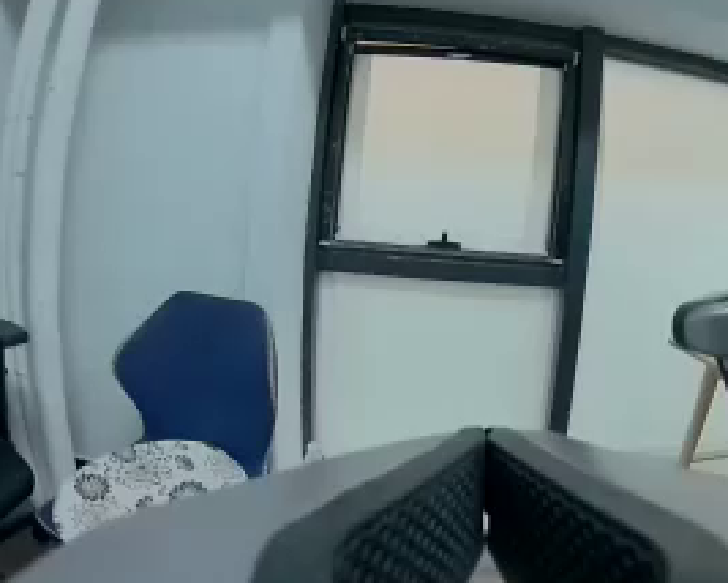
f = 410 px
- i need the depth for the point at x=156, y=279
(1) 0.69 metres (2) 1.28 metres
- 2
- What depth would a depth sensor at the camera report for the point at x=342, y=39?
(1) 0.66 metres (2) 1.30 metres (3) 0.34 metres
- 2
- Depth to the point at x=284, y=434, please.
(1) 1.42 metres (2) 0.94 metres (3) 0.62 metres (4) 2.14 metres
- 1
- Checking: how far is the point at x=500, y=306 from my camera right now?
(1) 1.42 metres (2) 3.02 metres
- 1
- Which object has the greater depth, the point at x=216, y=478 or the point at x=620, y=410?
(1) the point at x=620, y=410 (2) the point at x=216, y=478
- 1
